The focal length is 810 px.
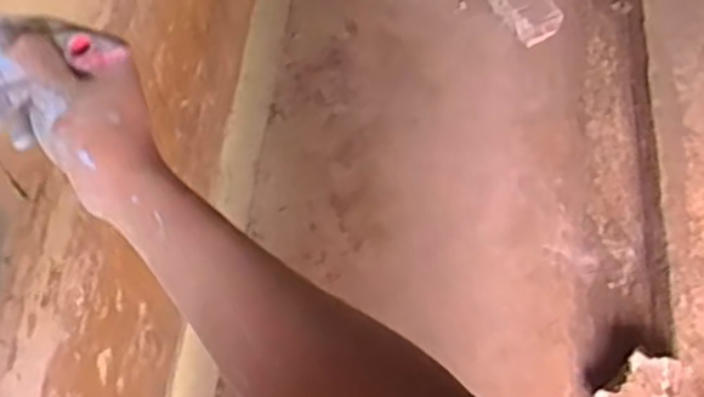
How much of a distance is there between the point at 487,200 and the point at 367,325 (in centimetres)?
123.0

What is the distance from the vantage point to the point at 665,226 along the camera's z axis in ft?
5.41

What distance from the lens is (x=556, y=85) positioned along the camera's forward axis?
1.82 m

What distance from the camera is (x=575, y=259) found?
164.7 cm

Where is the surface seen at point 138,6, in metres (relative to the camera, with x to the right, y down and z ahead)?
(-0.281, -0.254, 1.067)

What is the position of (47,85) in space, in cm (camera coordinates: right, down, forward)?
(-17.2, -6.4, 46.3)

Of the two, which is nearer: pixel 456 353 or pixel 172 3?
pixel 172 3

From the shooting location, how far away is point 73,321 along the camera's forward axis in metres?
0.96

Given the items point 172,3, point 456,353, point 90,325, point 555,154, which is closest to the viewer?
point 90,325

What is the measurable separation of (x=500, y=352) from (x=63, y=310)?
881 mm

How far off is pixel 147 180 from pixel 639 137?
1488 mm

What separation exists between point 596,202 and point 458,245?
1.087 ft

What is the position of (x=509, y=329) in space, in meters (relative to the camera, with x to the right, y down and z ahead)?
(0.303, 0.252, 1.560)

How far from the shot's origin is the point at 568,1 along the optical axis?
1969 mm

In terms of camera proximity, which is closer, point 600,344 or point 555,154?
point 600,344

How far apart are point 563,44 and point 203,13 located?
894 mm

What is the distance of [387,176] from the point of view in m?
1.67

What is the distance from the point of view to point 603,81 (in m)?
1.83

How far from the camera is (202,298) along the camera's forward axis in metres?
0.48

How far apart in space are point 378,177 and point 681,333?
0.66 meters

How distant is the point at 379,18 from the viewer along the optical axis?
6.073 ft

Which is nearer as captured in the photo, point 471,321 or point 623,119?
point 471,321

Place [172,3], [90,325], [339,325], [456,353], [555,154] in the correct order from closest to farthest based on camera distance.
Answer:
[339,325] < [90,325] < [172,3] < [456,353] < [555,154]
